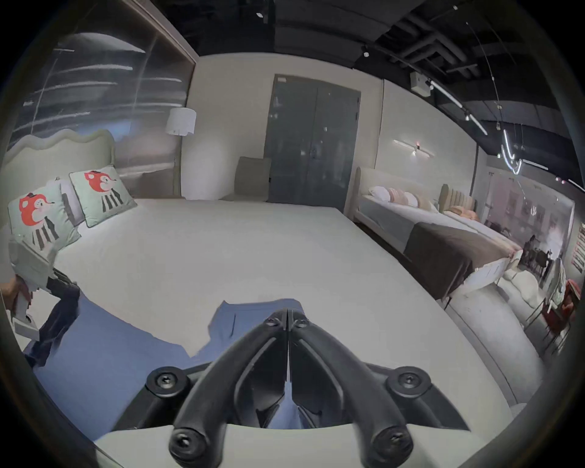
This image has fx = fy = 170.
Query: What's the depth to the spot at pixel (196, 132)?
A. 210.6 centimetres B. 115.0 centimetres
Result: A
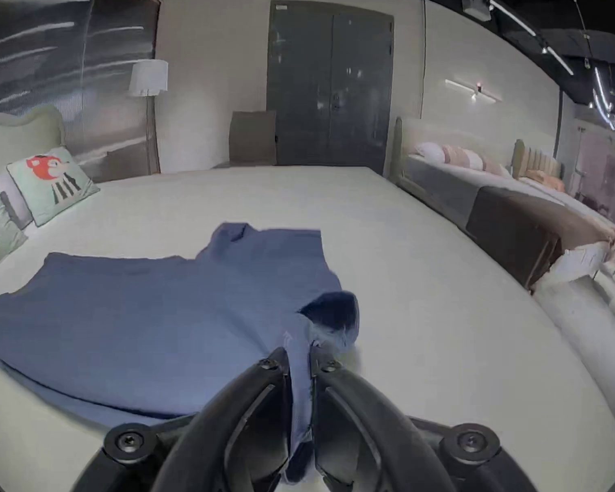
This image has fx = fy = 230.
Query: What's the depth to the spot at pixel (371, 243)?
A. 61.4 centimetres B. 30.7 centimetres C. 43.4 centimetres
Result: C
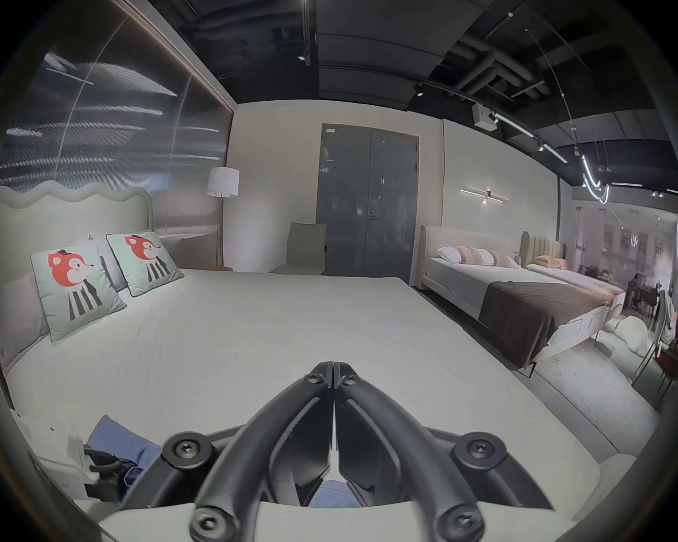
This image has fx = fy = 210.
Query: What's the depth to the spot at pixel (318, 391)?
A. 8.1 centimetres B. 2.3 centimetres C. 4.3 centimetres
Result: A
